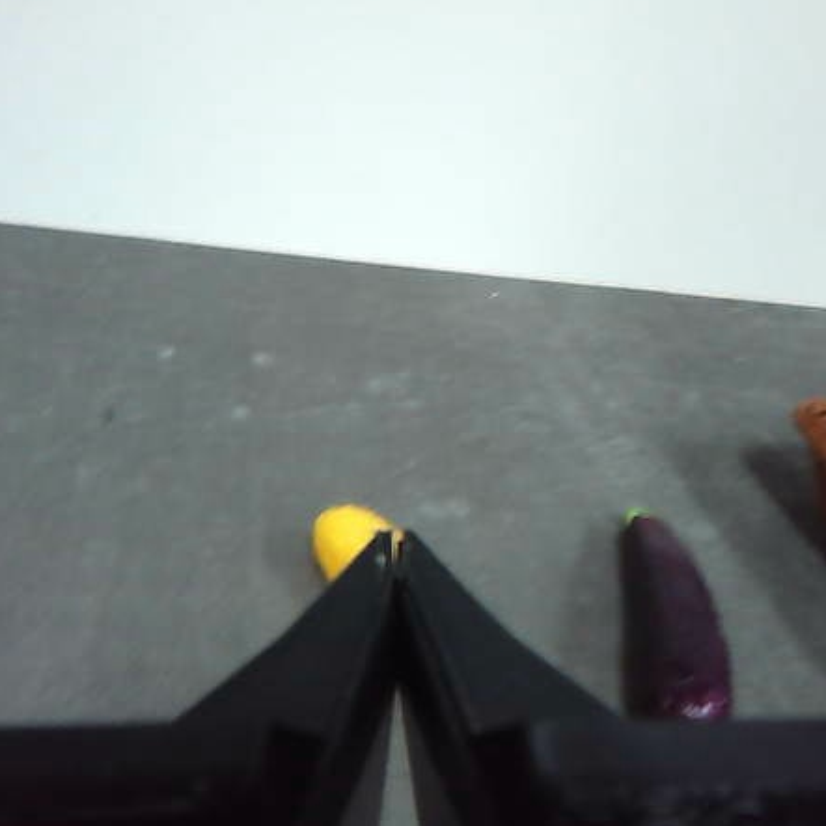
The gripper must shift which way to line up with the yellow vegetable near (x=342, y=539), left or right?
Left.

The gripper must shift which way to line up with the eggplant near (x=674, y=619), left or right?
Right.

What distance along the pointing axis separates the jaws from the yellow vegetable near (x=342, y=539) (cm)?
23.7 centimeters.

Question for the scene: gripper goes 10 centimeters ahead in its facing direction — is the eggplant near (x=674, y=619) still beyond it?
Yes.

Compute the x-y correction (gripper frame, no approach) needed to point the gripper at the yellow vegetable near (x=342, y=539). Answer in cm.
Left 2.5 centimeters, down 13.6 centimeters.

